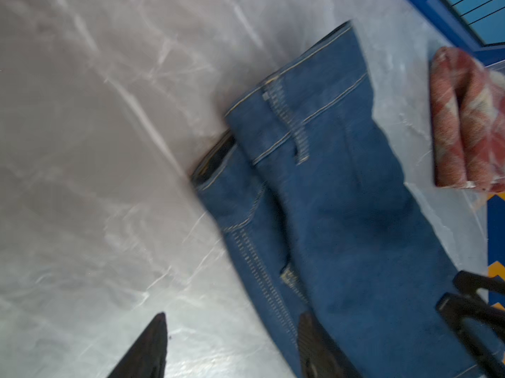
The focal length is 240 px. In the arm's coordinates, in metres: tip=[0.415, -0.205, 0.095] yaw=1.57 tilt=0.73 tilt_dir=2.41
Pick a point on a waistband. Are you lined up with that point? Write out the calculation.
Waistband: pixel (327, 72)
Spot straight below the gripper: (172, 276)
Offset right in the image ≈ 0.100 m
Offset up in the image ≈ 0.138 m
Image right, in the arm's axes = (cos(yaw), sin(yaw)) = (cos(1.57), sin(1.57)) = (0.001, 1.000)
Image up, in the arm's axes = (-sin(yaw), cos(yaw)) = (-1.000, 0.001)
Move = offset right · image right + offset up · image up = 0.100 · (0.001, 1.000) + 0.138 · (-1.000, 0.001) = (-0.138, 0.100) m
Target = tip + move = (0.415, -0.205) + (-0.138, 0.100) = (0.277, -0.105) m
Length of the move = √((-0.138)² + 0.100²) = 0.170 m
Lined up (within 0.02 m)? 0.170 ≥ 0.02, so no
